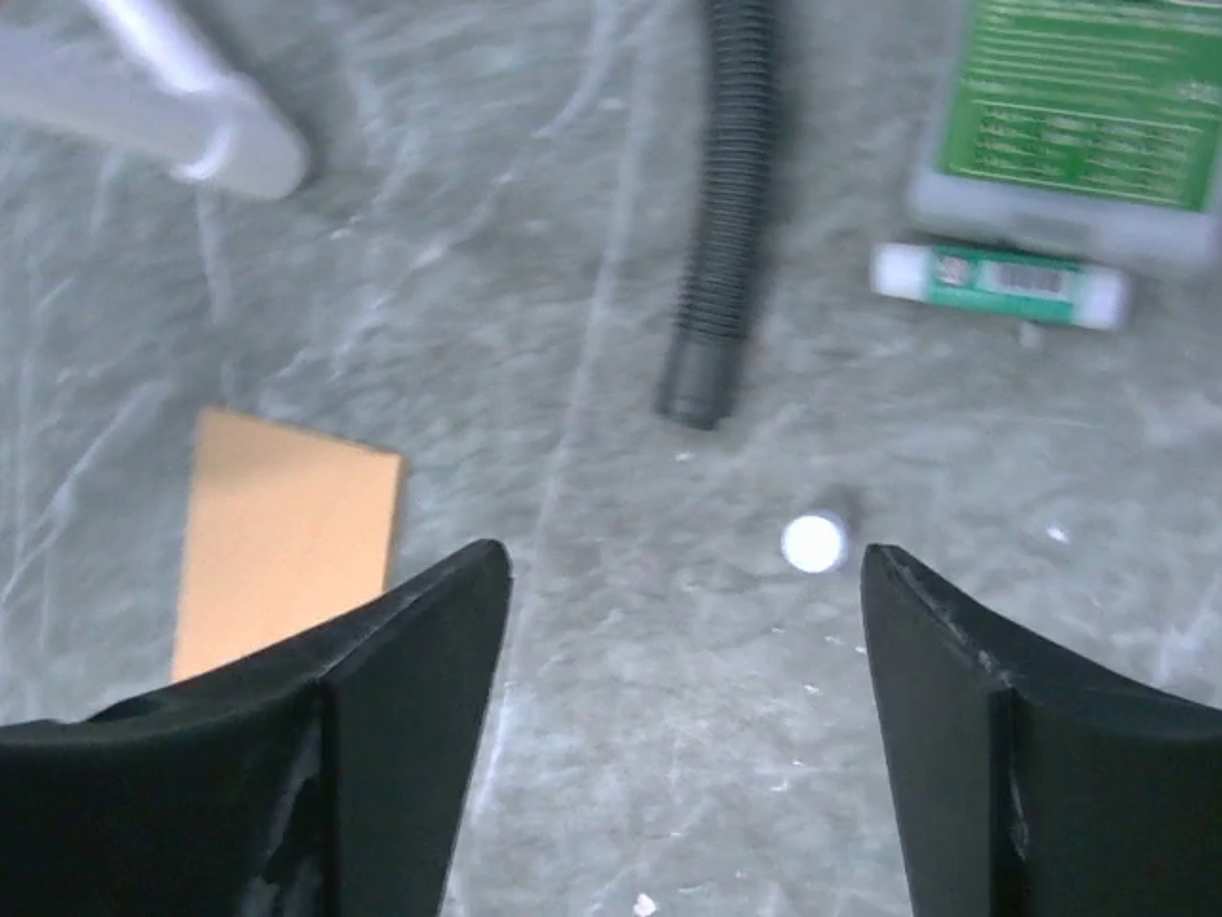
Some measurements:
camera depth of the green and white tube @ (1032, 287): 0.260 meters
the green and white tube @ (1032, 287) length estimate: 0.079 meters
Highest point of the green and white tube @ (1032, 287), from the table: 0.020 meters
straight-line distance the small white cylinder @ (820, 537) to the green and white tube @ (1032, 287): 0.105 meters
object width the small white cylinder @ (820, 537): 0.023 meters
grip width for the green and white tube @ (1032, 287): 0.019 meters
